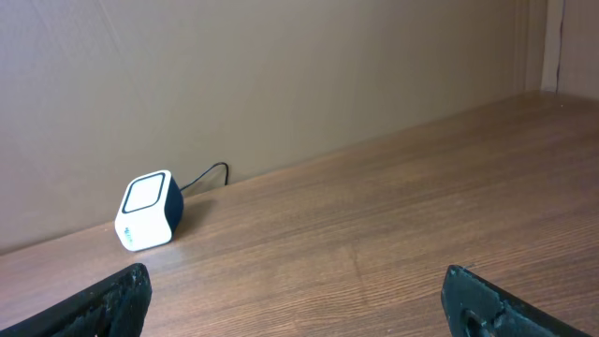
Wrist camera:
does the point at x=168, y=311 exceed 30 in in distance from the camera No.
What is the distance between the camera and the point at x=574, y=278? 10.2 in.
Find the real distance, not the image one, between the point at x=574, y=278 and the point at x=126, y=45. 26.5 in.
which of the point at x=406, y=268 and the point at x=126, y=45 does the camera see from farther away The point at x=126, y=45.
